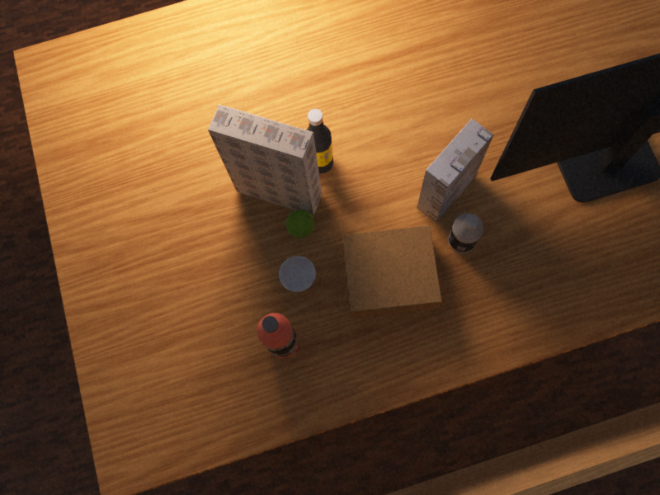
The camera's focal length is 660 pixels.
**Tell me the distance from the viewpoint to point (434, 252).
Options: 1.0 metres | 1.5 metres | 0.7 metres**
1.5 metres

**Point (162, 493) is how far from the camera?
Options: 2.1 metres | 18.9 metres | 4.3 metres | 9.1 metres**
2.1 metres

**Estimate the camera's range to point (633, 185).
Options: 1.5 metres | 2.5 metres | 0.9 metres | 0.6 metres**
1.5 metres

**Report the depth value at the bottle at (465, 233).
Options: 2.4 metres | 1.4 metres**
1.4 metres

